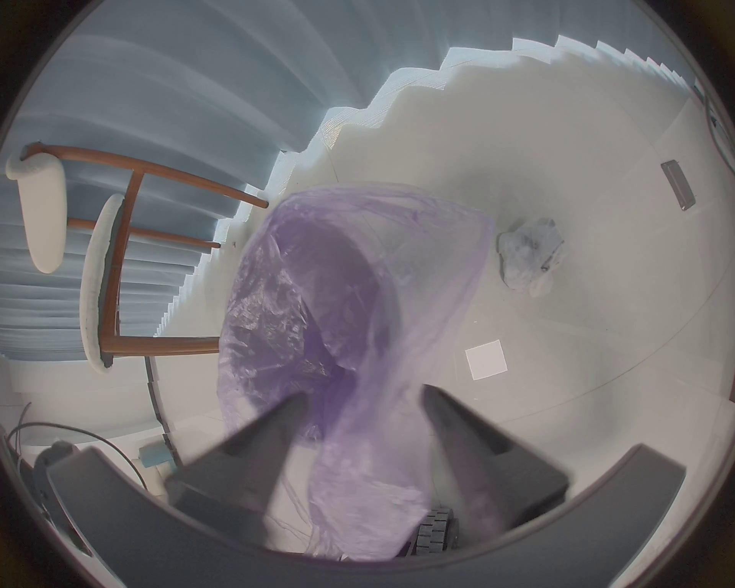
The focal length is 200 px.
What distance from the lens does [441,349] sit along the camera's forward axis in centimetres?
32.6

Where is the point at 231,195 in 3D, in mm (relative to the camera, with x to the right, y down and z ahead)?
(-389, -283, 461)

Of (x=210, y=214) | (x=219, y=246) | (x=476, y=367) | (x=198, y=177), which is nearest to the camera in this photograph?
(x=476, y=367)

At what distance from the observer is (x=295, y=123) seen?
388 millimetres

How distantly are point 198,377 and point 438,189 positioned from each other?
4.469 ft

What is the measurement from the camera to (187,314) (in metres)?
0.88

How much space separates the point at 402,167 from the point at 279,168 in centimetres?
44.3

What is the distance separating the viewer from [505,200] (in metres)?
0.29

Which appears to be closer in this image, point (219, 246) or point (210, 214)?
point (210, 214)

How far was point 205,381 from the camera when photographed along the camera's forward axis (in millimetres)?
790

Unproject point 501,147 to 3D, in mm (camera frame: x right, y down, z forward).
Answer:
(265, -288, 286)

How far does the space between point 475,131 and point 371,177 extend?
0.824 feet

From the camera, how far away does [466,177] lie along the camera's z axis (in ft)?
1.05

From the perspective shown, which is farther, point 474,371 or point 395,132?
point 395,132

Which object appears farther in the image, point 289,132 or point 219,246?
point 219,246

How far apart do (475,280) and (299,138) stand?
0.55m

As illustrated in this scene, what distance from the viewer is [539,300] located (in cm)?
26.3

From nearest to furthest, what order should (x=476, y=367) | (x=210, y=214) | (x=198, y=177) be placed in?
(x=476, y=367) → (x=198, y=177) → (x=210, y=214)

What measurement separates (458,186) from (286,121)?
0.43 meters

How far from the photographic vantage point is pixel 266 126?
1.191ft

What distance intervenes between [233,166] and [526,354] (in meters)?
0.80

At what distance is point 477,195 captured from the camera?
1.022 ft

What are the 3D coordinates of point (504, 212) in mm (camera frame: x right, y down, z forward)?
(242, -144, 291)
